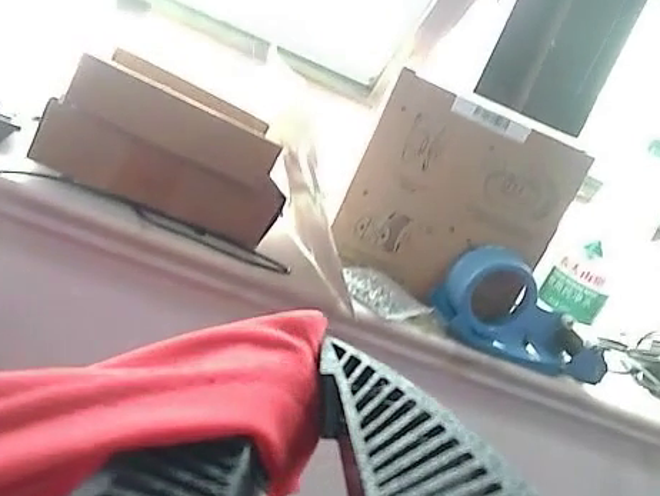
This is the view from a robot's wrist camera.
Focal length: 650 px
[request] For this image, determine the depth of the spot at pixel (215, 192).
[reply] 561 millimeters, roughly.
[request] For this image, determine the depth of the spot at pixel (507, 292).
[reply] 640 millimeters, roughly.
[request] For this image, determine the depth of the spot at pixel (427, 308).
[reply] 615 millimeters, roughly.
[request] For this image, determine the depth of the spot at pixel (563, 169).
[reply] 633 millimeters, roughly.
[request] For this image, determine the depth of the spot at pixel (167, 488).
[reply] 90 millimeters, roughly.
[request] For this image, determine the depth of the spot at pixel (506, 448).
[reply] 612 millimeters, roughly.
